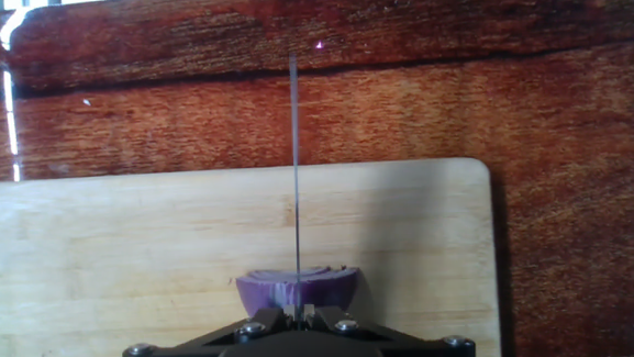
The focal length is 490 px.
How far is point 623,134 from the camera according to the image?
342mm

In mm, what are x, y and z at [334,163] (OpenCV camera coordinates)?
(12, -11, 339)

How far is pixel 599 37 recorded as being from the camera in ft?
1.125

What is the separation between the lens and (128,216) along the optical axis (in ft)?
1.051

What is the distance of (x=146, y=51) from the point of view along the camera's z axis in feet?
1.116

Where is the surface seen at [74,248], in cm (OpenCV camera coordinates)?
(-15.7, 4.5, 32.0)

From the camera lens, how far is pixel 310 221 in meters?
0.322

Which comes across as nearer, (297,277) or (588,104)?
(297,277)

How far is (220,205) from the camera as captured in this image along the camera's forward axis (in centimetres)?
32.1

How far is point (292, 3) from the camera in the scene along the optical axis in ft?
1.120

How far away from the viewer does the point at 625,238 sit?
1.117 ft

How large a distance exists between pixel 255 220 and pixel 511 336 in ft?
0.621

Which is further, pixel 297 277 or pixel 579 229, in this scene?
pixel 579 229

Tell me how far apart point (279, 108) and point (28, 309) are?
0.687 ft

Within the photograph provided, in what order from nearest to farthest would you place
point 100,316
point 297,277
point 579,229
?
1. point 297,277
2. point 100,316
3. point 579,229

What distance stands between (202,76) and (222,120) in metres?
0.033

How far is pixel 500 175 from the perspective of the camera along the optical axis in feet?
1.119

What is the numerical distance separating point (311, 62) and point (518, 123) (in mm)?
147

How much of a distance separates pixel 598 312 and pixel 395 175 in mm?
168

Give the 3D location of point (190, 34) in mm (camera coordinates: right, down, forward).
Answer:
(-87, -99, 340)

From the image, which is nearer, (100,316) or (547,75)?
(100,316)

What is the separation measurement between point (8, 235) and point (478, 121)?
320 millimetres

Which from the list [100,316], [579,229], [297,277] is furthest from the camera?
[579,229]
